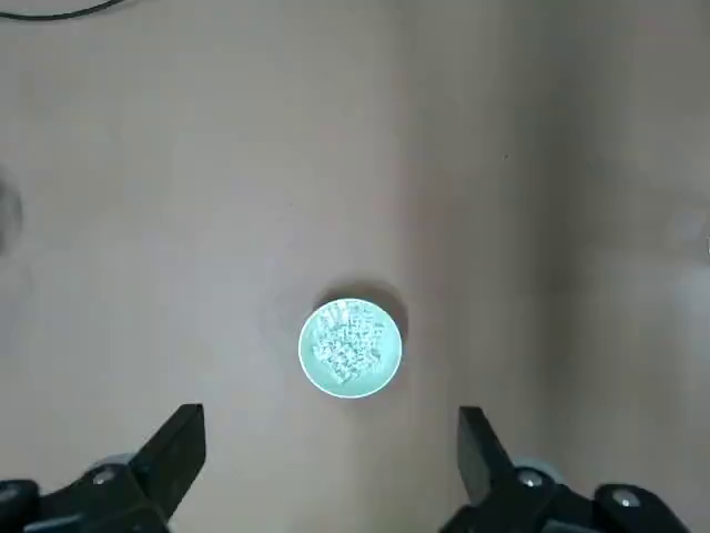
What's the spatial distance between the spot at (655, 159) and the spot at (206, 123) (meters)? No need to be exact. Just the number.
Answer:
0.61
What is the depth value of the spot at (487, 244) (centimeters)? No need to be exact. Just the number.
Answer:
60
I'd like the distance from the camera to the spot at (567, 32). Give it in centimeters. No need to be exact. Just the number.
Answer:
57
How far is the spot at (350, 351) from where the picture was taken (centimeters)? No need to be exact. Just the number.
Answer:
60
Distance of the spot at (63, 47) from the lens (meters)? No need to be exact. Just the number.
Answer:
0.56
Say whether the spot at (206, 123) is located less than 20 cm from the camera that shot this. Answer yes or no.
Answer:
no
